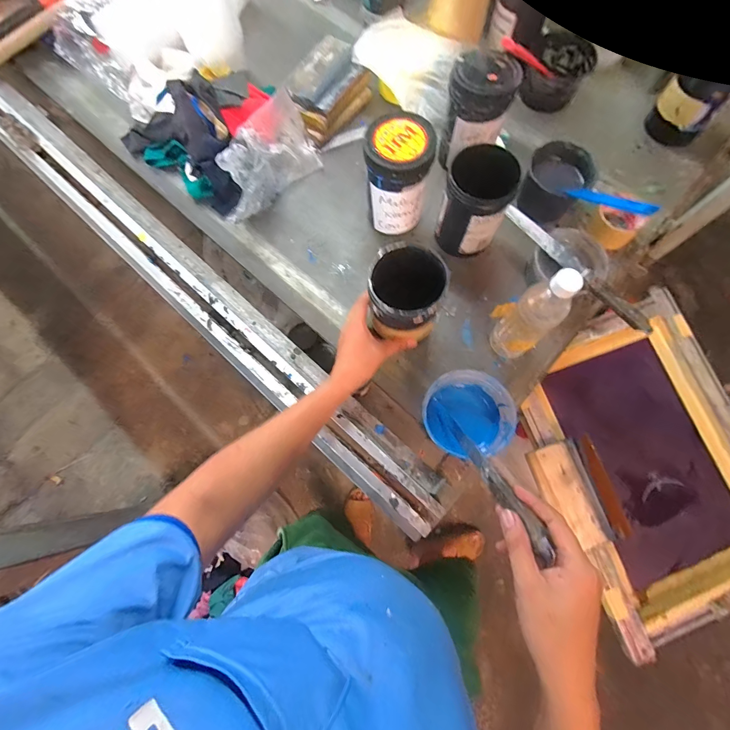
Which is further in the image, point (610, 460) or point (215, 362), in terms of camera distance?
point (215, 362)

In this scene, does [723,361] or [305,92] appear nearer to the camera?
[305,92]

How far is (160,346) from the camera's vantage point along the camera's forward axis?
5.013 ft

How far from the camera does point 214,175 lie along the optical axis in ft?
2.229

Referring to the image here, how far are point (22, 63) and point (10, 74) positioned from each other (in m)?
0.034

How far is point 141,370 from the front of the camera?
61.40 inches

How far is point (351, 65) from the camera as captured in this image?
27.19 inches

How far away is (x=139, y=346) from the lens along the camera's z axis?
153.9cm

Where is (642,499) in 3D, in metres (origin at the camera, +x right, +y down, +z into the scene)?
(0.514, 0.248, 0.677)

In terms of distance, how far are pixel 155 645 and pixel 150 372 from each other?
1.553 meters

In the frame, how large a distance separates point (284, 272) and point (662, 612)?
87.8 centimetres

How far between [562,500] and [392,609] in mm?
418

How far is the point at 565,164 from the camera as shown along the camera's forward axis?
0.619 metres

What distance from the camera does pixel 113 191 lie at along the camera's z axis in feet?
2.307

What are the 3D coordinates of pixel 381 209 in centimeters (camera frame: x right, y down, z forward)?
(2.8, -26.3, 61.7)

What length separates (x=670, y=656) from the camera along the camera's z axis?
1188 mm

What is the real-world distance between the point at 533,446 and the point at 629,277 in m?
0.378

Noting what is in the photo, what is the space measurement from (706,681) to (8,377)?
2.641 meters

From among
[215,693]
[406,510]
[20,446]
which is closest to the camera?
[215,693]

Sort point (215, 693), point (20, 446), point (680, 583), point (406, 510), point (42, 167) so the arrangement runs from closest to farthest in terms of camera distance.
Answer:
point (215, 693) < point (406, 510) < point (680, 583) < point (42, 167) < point (20, 446)

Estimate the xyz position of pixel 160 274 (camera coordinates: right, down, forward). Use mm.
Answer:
(-366, -163, 653)

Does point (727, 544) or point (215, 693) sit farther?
point (727, 544)

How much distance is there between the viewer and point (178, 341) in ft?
5.034
